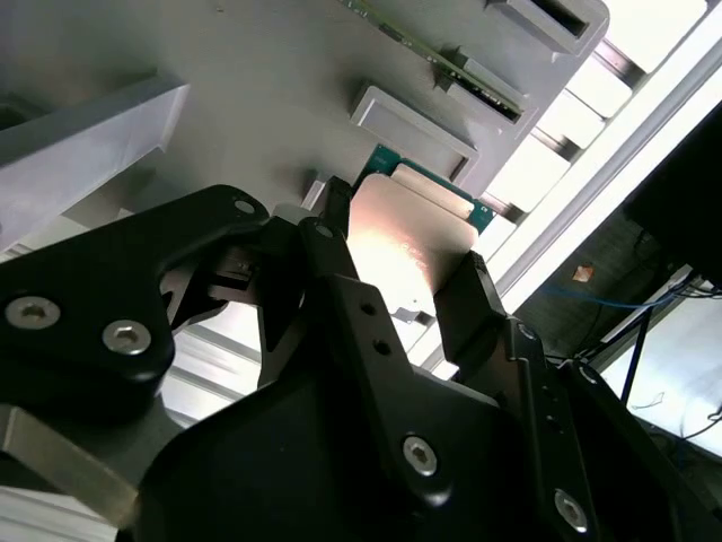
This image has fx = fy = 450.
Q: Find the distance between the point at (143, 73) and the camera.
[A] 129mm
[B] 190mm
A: B
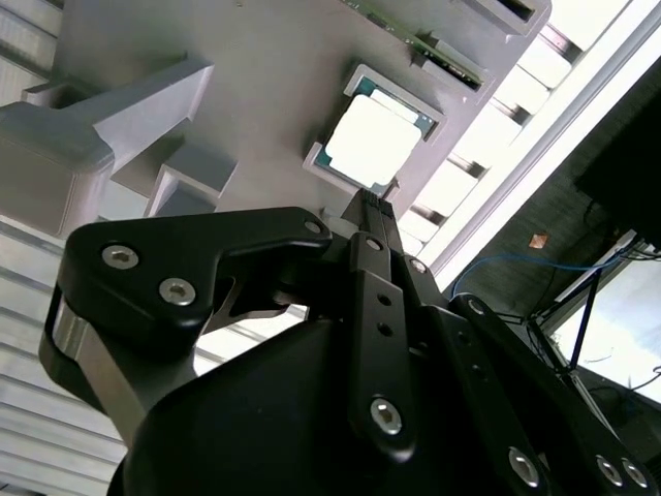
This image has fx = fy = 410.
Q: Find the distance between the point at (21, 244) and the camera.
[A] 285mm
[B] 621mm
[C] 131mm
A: A
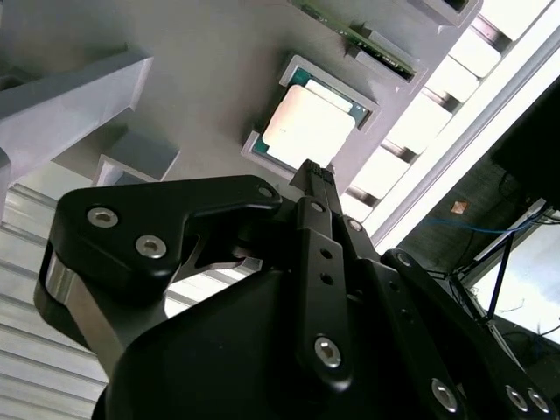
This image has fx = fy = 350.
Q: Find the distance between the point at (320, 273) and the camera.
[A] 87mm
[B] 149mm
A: A
